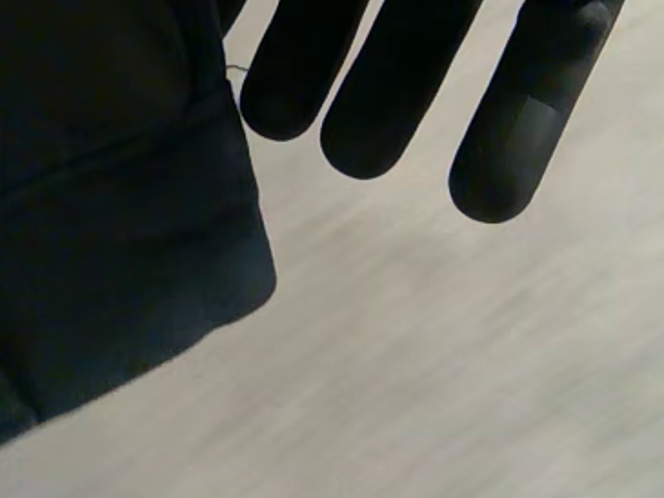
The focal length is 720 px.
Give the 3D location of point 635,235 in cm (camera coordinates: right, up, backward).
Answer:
(16.6, 0.8, -40.9)

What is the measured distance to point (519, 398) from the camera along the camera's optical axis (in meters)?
0.418

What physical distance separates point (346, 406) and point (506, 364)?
0.092 m

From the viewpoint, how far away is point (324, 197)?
39.5 cm

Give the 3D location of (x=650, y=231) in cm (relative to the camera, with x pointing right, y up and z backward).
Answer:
(17.4, 1.0, -40.9)

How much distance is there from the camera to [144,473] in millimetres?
413

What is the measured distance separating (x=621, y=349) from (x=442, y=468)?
11.9 cm

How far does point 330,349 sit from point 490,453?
10.8cm

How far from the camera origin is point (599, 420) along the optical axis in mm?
422

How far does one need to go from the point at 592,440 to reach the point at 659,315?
8.0 centimetres

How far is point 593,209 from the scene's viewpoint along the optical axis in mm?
405

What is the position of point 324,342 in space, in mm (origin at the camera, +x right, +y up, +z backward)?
(-5, -52, -407)

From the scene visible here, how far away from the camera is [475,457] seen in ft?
1.382

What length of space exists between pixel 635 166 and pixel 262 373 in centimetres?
23.5

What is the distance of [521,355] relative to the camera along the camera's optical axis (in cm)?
41.4

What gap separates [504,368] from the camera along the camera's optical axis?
0.415m

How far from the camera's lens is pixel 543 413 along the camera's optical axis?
0.420m
